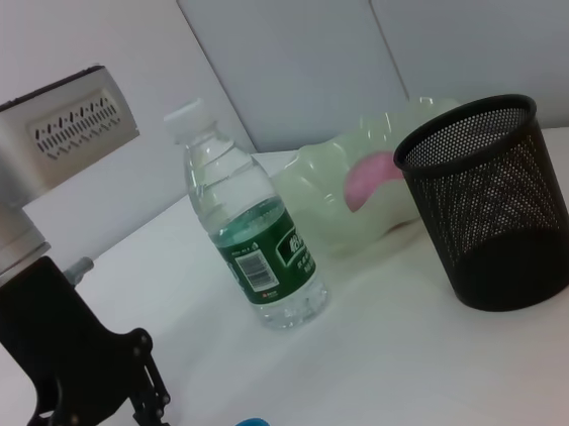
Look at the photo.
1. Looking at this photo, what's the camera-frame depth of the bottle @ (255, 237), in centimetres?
42.7 cm
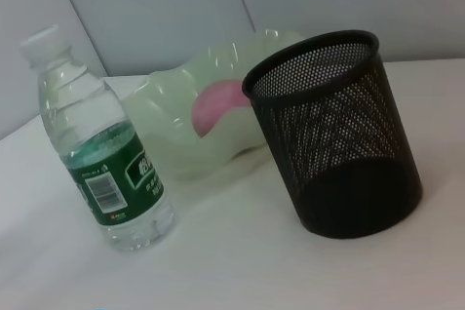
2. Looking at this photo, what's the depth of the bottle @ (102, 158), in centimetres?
42.1 cm
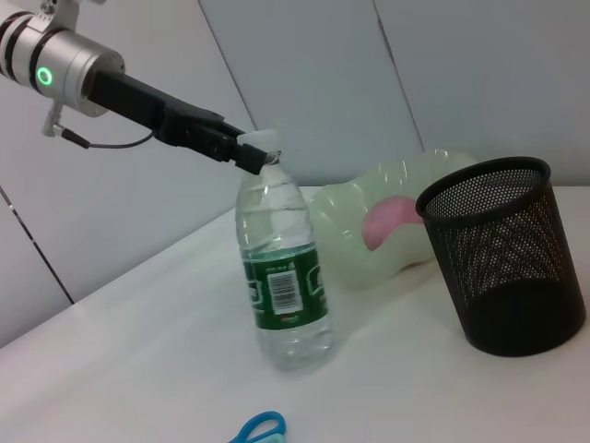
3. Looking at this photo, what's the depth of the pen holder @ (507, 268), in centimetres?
33.7 cm
